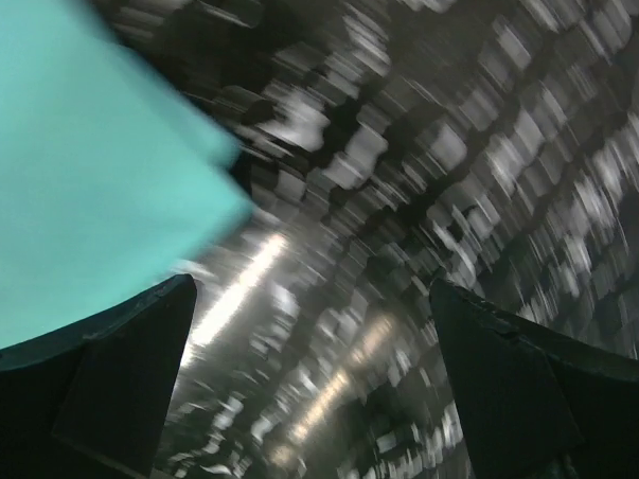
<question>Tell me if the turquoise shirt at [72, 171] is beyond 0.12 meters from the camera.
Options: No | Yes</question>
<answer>Yes</answer>
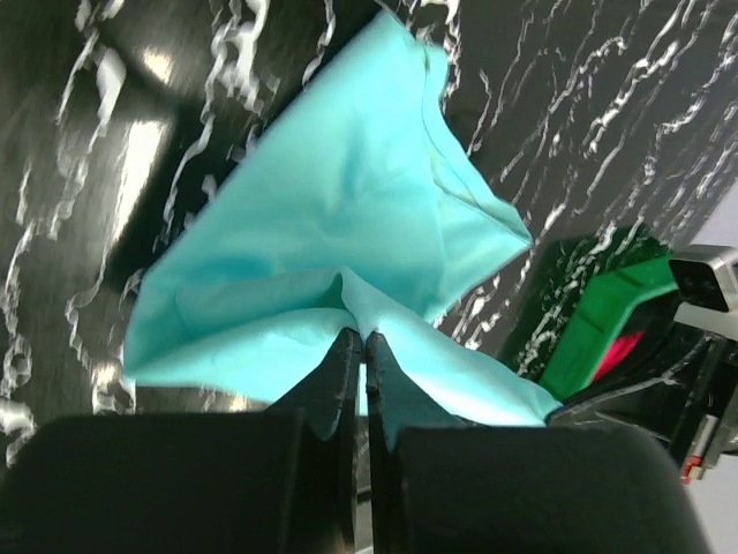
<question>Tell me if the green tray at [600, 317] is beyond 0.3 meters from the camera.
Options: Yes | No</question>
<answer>Yes</answer>
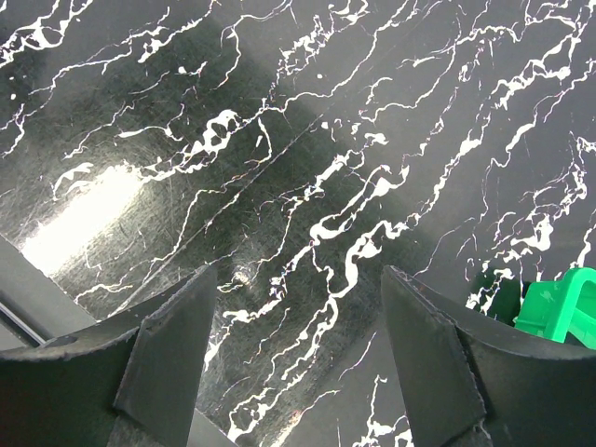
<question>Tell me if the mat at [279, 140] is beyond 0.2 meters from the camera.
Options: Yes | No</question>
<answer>Yes</answer>
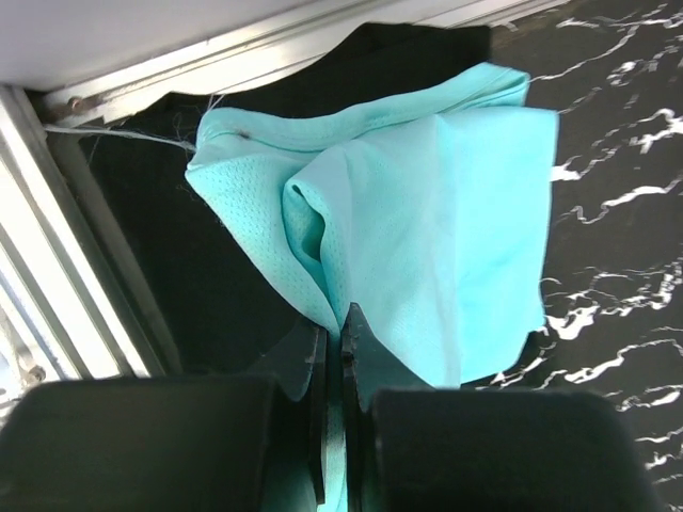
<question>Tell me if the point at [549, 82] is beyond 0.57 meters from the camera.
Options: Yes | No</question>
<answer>No</answer>
